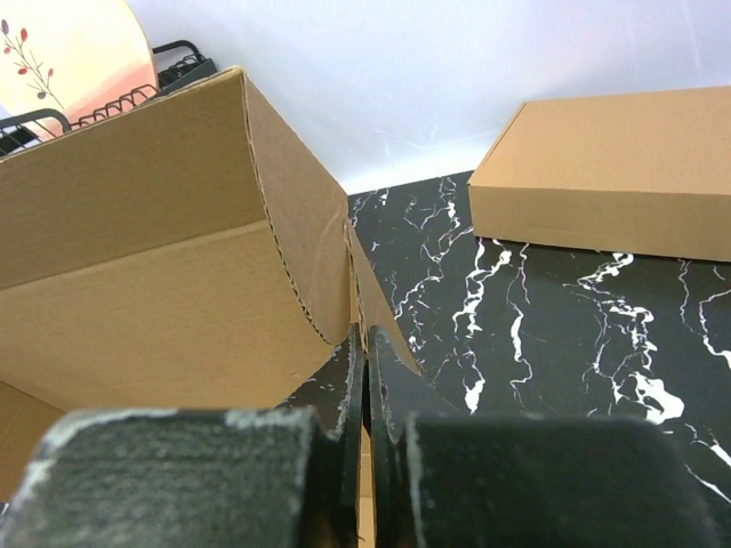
Input: What depth would a depth sensor at the camera report for the surface at x=596, y=347 (millimeters)?
Output: around 346 mm
Input: does the camera sit more than 300 mm from the surface at x=572, y=101
Yes or no?
Output: yes
Input: How far does the surface at x=603, y=303 lie from the point of view of this shot (millimeters)?
Output: around 373 mm
Input: please estimate depth for the surface at x=618, y=271
[millimeters]
Output: around 392 mm
Input: The surface at x=508, y=445 is how far from the camera (millimeters)?
Output: around 33 mm
Input: Which has the lower depth value, the surface at x=169, y=376 or the surface at x=338, y=74?
Output: the surface at x=169, y=376
Input: If you stretched a string from the surface at x=169, y=376 straight to the surface at x=572, y=101, how long would it be (millimeters)?
Output: around 507 mm
